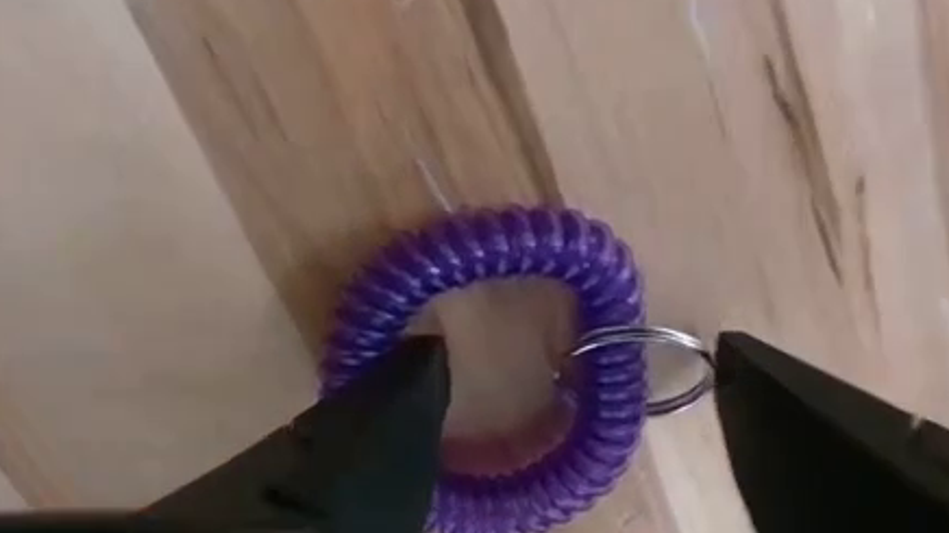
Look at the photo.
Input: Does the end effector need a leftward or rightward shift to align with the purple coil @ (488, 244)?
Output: left
